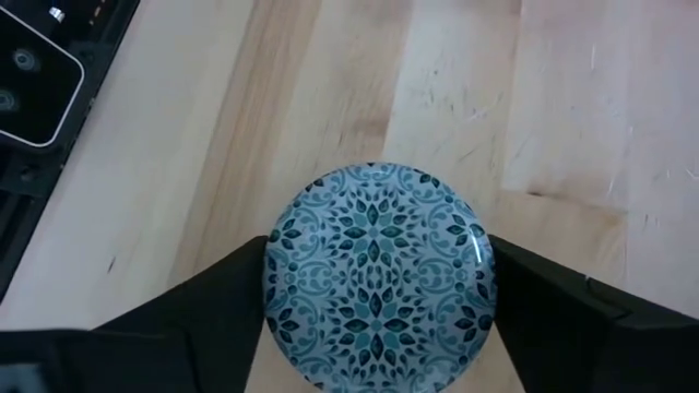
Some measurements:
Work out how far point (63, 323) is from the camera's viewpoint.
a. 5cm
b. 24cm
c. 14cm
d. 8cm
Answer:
c
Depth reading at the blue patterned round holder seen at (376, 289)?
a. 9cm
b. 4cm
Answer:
a
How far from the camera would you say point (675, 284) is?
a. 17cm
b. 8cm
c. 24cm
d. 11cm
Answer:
d
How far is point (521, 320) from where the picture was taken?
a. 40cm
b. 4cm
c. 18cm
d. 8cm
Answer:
d
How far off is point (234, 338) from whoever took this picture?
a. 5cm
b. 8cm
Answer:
b
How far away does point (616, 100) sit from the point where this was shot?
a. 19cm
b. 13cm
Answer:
b
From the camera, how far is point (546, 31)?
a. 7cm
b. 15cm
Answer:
b
